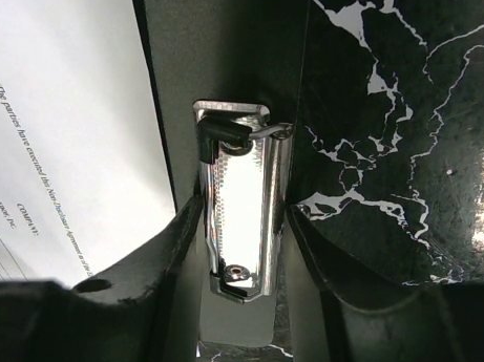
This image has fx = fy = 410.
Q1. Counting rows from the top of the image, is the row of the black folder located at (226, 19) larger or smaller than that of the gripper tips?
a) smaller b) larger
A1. a

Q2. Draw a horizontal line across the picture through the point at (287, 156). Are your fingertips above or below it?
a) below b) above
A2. a

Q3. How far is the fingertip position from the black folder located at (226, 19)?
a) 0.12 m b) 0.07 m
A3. b

